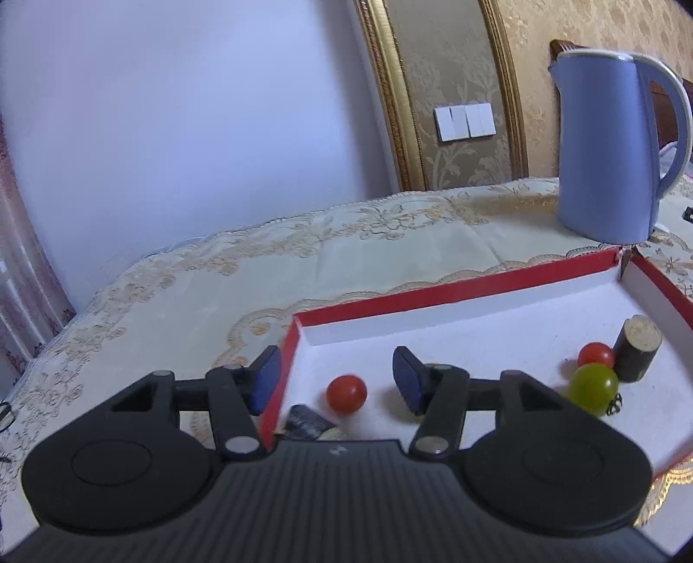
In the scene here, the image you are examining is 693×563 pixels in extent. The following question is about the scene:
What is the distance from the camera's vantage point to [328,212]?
57.7 cm

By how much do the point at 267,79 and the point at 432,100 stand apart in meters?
0.43

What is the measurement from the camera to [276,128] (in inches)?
31.00

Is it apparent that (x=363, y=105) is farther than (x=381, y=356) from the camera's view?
Yes

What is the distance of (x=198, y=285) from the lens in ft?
1.46

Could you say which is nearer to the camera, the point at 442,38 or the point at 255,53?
the point at 442,38

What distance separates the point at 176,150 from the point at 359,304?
0.79 metres

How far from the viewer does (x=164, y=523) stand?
1.42 inches

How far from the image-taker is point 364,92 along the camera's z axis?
2.516 ft

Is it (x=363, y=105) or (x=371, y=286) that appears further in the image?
(x=363, y=105)

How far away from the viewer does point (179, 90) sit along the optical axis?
70.1 cm

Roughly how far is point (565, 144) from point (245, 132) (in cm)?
74.4

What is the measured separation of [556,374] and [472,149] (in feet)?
2.47

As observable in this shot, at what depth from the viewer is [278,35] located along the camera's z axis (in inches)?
26.44

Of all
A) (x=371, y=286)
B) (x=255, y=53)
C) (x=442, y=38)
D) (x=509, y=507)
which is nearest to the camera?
(x=509, y=507)

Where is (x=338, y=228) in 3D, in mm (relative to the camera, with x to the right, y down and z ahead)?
(0, -71, 496)

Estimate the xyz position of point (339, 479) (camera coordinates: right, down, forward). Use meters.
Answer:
(0.000, 0.039, 0.053)

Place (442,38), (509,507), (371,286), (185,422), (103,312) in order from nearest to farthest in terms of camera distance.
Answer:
(509,507)
(185,422)
(371,286)
(103,312)
(442,38)

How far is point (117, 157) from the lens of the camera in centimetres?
74.6

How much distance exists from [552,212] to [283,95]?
2.284 feet

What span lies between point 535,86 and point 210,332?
1.06m

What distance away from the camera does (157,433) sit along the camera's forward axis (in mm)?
58

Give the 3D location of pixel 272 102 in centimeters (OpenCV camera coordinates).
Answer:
(-17.4, -45.4, 75.6)
